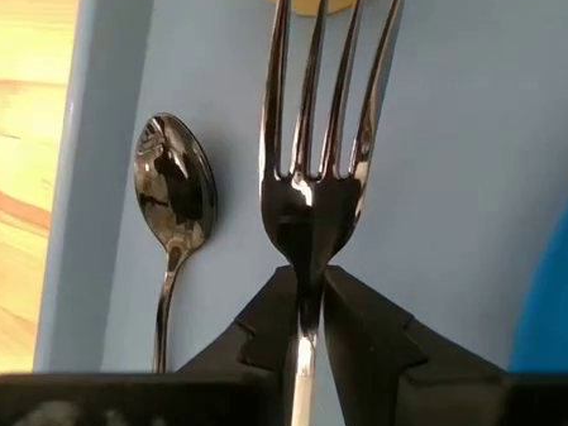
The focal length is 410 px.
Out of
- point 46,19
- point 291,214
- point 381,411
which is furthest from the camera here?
point 46,19

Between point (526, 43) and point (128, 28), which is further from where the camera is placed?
point (128, 28)

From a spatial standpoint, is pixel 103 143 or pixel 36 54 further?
pixel 36 54

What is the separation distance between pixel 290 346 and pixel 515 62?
107mm

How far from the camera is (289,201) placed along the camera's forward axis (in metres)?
0.094

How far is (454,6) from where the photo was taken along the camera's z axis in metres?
0.126

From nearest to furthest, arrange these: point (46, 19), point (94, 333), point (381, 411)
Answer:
point (381, 411) < point (94, 333) < point (46, 19)

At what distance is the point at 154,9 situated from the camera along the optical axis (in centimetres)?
17.4

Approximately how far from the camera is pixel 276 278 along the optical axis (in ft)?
0.307

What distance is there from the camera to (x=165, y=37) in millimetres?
171

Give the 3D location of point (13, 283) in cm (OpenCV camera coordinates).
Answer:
(-14.7, 3.8, 21.7)

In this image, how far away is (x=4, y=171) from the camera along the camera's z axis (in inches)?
8.64

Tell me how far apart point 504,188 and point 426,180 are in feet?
0.071

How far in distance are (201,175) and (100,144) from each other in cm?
5.5

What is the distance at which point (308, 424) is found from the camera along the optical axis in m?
0.144

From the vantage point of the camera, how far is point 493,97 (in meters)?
0.122

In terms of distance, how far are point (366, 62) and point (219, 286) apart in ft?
0.321

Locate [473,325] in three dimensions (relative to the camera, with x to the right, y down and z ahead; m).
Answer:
(0.057, 0.034, 0.124)

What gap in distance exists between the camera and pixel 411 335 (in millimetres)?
67

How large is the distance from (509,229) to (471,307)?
26mm

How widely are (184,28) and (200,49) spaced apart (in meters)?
0.013

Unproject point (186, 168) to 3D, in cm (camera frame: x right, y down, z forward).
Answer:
(-3.5, -1.6, 14.6)

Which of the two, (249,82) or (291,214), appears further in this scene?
(249,82)
